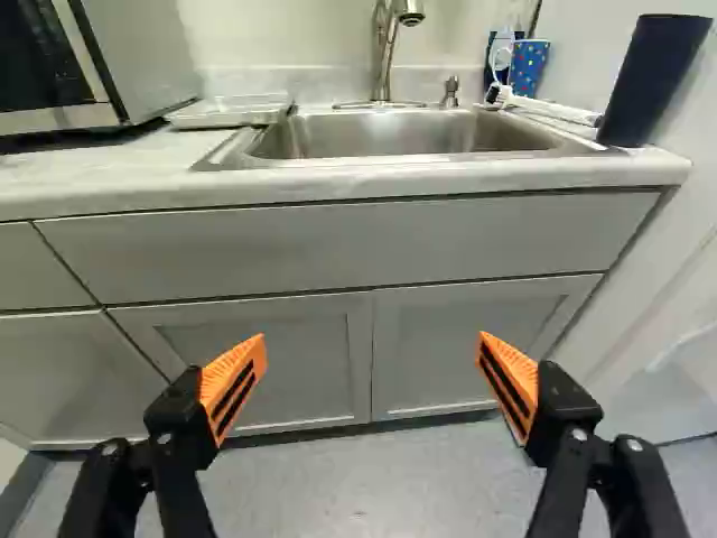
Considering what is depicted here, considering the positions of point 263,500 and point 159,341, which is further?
point 263,500

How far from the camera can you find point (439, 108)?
28.68 inches

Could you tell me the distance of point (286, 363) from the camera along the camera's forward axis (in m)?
0.58

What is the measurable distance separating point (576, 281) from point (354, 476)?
30.42 inches

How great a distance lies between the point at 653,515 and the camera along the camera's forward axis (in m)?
0.08

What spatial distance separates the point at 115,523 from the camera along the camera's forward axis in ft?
0.28

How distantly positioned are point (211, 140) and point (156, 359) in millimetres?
434

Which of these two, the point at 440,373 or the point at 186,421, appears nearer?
the point at 186,421

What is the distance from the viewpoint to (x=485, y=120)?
26.87 inches

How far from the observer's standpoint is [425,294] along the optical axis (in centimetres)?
48.7

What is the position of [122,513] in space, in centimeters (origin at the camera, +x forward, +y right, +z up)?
(9.2, -8.9, -8.5)

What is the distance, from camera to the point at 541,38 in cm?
66.9

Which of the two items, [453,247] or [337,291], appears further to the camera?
[337,291]

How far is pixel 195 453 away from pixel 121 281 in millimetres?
426

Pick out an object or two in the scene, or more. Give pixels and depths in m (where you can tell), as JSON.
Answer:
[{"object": "shallow white tray", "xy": [229, 111]}, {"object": "blue dotted cup", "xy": [529, 67], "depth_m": 0.644}, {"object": "faucet", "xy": [387, 50], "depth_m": 0.652}, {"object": "tall dark cup", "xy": [653, 81], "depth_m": 0.358}]

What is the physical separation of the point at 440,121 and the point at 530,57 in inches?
9.43

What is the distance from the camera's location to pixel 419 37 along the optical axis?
730 mm

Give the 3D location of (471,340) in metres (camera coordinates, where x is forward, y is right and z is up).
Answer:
(0.594, 0.227, -0.136)
